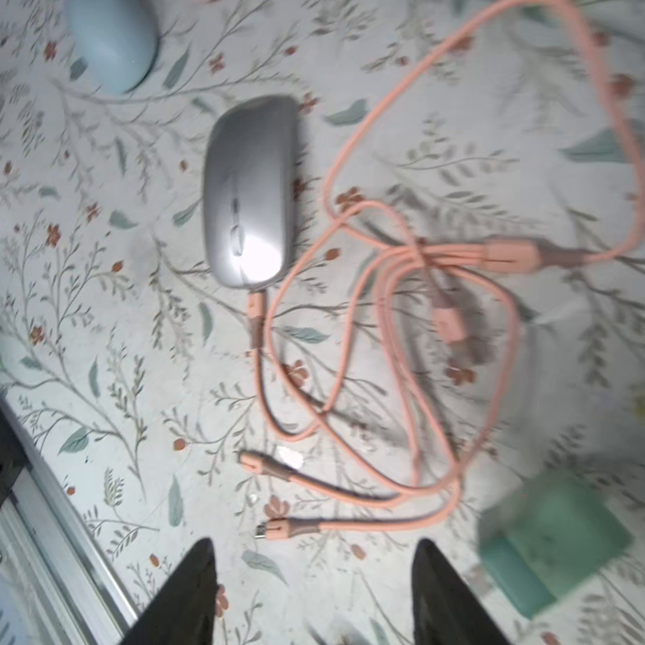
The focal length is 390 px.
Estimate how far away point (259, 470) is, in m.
0.220
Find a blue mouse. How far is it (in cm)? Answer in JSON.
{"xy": [112, 27], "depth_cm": 27.4}
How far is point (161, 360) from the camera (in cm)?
26.3
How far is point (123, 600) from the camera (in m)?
0.256
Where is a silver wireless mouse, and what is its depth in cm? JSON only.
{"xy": [251, 146], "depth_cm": 22.3}
